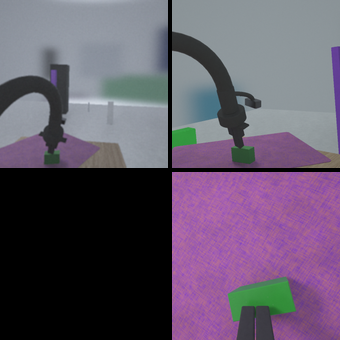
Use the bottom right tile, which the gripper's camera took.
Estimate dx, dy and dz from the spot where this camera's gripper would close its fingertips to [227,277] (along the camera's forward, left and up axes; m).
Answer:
(0.063, 0.044, 0.023)

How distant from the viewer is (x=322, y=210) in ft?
0.53

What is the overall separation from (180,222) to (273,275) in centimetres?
18.7

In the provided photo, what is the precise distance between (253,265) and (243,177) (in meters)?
0.14

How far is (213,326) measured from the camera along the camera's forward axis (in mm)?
180

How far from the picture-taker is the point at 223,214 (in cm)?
19.0

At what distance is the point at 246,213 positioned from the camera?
0.597 feet

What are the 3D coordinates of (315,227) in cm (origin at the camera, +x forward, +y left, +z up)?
(16.0, -8.2, 3.9)

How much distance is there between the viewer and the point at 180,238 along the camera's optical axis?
0.667 ft

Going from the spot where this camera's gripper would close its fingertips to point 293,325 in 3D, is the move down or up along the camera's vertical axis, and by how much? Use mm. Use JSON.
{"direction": "down", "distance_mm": 37}

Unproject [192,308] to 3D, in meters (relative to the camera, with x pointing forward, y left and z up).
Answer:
(0.189, 0.105, -0.087)

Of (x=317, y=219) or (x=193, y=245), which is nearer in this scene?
(x=317, y=219)

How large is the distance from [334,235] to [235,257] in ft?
0.47

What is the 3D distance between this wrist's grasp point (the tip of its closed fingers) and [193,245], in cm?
15.3

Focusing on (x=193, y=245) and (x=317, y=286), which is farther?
(x=193, y=245)

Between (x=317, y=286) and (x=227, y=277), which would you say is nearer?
(x=317, y=286)

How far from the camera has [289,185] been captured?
171 mm

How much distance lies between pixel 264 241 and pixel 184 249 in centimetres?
14.0

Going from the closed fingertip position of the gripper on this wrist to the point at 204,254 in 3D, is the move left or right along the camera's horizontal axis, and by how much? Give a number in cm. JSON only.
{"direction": "left", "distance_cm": 8.5}

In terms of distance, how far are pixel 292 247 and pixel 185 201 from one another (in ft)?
0.67

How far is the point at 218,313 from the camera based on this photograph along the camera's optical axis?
0.590 feet

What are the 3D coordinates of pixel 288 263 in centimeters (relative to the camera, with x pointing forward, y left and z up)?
(16.4, -4.6, -1.0)

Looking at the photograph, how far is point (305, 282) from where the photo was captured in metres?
0.16

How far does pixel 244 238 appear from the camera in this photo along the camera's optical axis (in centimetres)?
18.0

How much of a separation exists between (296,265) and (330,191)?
0.370 feet
